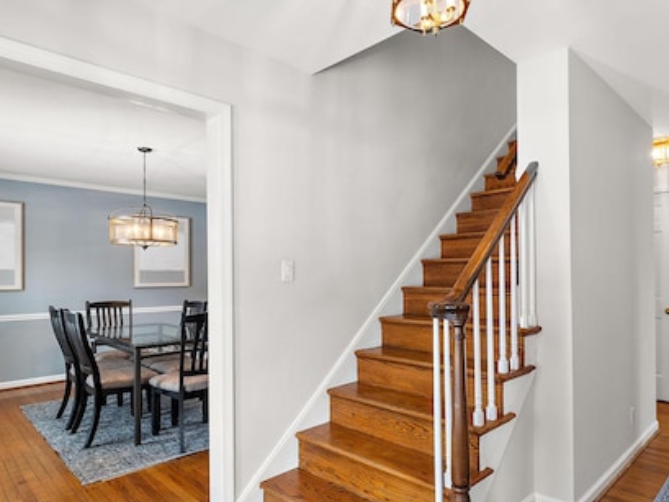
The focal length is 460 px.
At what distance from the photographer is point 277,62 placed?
2546mm

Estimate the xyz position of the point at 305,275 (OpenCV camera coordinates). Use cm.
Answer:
(-16, 14, 261)

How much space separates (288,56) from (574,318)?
6.59 feet

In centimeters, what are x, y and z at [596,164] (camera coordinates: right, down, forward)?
(149, -49, 257)

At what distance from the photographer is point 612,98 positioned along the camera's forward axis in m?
2.81

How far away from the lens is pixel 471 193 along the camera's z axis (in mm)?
3753

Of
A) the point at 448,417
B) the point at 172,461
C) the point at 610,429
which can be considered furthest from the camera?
the point at 172,461

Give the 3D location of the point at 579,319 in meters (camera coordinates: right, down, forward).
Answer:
(1.27, 0.36, 2.31)

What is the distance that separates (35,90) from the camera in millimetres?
3168

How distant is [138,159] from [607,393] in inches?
181

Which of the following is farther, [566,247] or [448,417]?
[566,247]

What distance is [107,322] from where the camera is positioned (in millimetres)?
5101

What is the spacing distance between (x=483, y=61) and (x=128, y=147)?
3.33 metres

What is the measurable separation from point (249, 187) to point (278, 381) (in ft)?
3.37

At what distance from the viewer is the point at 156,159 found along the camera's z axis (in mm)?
4934

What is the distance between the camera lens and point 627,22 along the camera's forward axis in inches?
82.5

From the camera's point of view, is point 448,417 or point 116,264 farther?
point 116,264

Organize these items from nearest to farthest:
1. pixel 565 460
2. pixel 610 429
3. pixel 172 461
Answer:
pixel 565 460
pixel 610 429
pixel 172 461

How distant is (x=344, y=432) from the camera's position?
8.21 ft

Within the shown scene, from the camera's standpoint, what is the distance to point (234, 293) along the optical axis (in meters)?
2.30

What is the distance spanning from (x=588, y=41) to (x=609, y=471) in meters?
2.38

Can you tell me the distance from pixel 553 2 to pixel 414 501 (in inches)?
87.4

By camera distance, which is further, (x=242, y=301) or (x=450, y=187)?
(x=450, y=187)
